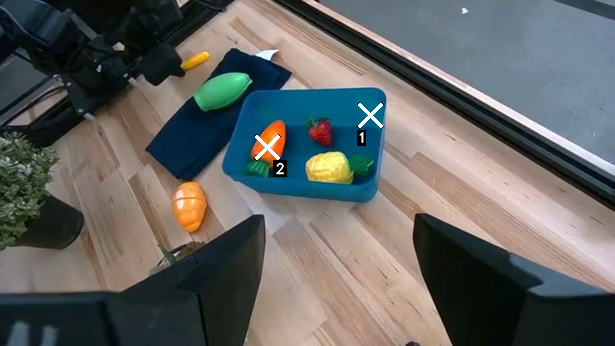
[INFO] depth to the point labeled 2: 40.8 cm
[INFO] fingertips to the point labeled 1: 31.2 cm
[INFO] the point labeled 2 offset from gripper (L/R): left 7.1 cm
